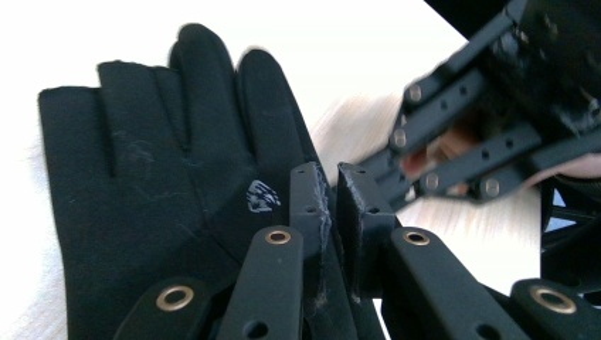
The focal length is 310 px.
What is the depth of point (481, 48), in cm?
13.1
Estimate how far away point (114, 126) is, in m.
0.124
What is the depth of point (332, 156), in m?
0.187
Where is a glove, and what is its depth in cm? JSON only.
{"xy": [176, 145], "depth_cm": 13.8}
